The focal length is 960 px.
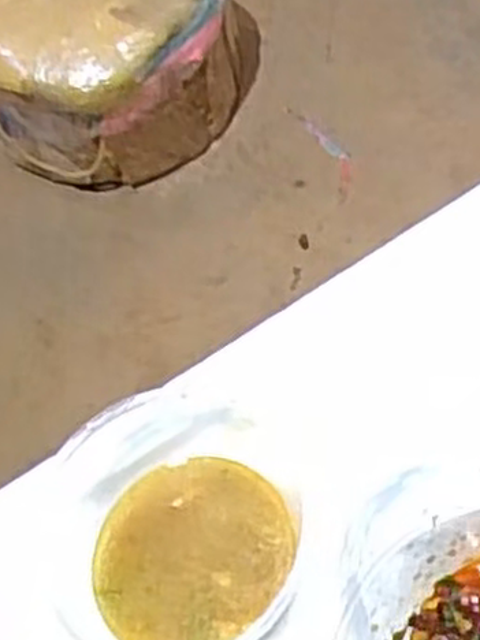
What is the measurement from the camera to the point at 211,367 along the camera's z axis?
0.702m

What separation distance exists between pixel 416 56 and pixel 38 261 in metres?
0.637

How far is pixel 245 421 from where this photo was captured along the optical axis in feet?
2.253

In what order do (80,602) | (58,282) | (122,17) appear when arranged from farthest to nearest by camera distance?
(58,282) → (122,17) → (80,602)

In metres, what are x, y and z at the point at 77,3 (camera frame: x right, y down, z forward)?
(-0.203, -0.396, 1.194)

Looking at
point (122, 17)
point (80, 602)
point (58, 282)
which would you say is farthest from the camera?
point (58, 282)

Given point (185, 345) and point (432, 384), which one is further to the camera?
point (185, 345)

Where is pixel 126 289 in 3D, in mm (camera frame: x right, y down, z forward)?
(-147, -42, 1282)

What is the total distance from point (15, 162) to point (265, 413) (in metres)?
0.801

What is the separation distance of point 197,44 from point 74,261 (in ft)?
1.098

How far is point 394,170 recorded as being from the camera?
4.379ft

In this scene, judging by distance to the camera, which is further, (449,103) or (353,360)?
(449,103)

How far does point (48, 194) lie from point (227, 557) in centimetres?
84.6

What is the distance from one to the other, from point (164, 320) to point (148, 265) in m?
0.089

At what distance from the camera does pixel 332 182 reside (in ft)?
4.341

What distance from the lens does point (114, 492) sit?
0.678 metres

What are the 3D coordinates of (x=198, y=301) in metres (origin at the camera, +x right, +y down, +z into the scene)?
(-0.051, -0.025, 1.251)

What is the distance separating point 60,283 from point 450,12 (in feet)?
2.398

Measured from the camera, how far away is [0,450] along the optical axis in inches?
47.42

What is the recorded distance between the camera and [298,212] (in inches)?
51.27

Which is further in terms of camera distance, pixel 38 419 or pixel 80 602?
pixel 38 419

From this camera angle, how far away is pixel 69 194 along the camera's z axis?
137.2cm

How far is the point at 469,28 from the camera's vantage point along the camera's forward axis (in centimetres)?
144.4
